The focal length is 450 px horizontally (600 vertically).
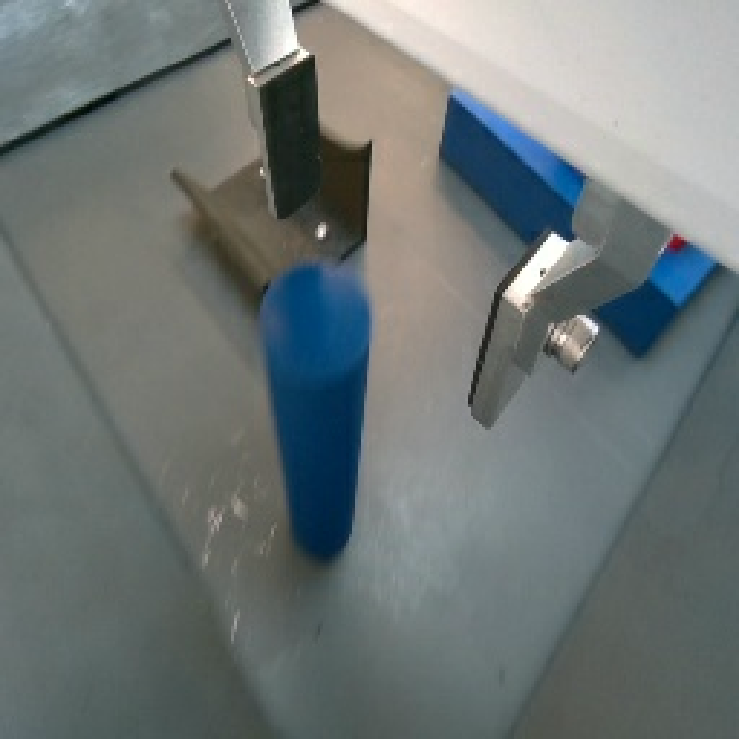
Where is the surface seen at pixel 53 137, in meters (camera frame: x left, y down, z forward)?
(0.292, -0.166, 0.423)

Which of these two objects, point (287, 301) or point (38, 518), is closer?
point (287, 301)

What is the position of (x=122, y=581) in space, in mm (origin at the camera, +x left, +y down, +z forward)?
(121, 81, 227)

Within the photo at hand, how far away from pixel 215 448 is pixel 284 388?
165 millimetres

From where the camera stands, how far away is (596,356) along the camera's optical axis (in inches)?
13.75

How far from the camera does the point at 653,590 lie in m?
0.250

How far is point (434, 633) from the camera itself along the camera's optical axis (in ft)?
0.849

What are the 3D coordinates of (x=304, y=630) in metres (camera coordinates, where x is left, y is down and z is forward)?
(0.032, 0.112, 0.256)

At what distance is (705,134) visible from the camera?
2.39 inches

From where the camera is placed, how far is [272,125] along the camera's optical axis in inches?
4.90

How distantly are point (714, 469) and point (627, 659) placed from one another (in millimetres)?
118

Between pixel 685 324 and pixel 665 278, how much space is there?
71mm

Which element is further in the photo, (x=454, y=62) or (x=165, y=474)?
(x=165, y=474)

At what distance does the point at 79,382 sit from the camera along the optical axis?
0.298m

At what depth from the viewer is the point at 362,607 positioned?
0.861ft

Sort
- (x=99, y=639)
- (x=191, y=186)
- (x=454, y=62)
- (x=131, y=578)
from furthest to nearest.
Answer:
(x=191, y=186), (x=131, y=578), (x=99, y=639), (x=454, y=62)

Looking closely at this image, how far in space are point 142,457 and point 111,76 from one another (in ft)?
1.054

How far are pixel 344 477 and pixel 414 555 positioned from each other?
0.098 metres

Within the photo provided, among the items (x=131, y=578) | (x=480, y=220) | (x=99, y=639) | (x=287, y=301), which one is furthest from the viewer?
(x=480, y=220)

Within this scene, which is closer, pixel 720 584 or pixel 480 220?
pixel 720 584

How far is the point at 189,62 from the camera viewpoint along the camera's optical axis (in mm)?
486

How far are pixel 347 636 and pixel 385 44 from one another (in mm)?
482

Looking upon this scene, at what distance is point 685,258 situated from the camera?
12.95 inches
